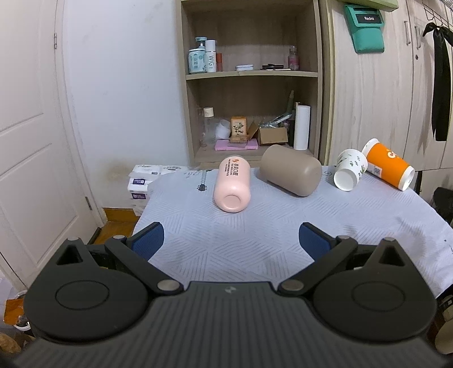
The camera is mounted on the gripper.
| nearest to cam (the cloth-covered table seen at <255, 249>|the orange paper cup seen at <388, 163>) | The cloth-covered table |
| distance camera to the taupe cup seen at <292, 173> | 35.9cm |
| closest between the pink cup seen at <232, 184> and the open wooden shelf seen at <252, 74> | The pink cup |
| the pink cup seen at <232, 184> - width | 5.6cm |
